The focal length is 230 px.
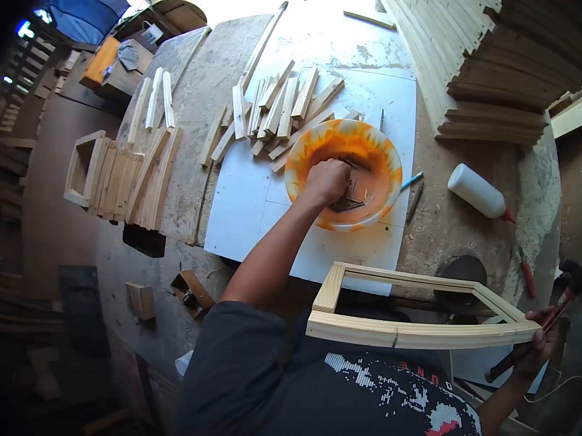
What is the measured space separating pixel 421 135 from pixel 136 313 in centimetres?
228.3

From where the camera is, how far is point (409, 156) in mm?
469

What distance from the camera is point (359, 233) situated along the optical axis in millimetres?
486

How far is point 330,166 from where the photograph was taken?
0.416 metres

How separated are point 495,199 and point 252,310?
0.520 m

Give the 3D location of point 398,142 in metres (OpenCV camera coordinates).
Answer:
(0.252, -0.184, 0.478)

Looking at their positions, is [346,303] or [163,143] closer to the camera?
[163,143]

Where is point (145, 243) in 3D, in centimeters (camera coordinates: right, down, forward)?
(-56.8, 9.4, 74.3)

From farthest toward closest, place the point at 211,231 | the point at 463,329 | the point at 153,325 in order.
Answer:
the point at 153,325, the point at 211,231, the point at 463,329

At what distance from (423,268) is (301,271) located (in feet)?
0.931

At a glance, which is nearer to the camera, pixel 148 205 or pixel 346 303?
pixel 148 205

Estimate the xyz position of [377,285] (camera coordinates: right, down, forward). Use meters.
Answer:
(0.189, 0.151, 0.459)

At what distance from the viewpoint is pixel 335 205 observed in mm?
502

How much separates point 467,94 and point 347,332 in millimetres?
542

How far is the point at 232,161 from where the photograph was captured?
0.586 meters

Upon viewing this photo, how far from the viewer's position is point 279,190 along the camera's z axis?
1.804 feet

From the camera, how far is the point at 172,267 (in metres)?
1.531

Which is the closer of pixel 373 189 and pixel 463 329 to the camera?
pixel 463 329

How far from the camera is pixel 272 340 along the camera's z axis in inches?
9.58

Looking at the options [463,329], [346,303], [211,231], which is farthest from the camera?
[346,303]

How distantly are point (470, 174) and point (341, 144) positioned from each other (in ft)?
1.001

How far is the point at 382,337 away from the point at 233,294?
0.214 m

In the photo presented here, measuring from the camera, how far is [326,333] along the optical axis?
214 millimetres
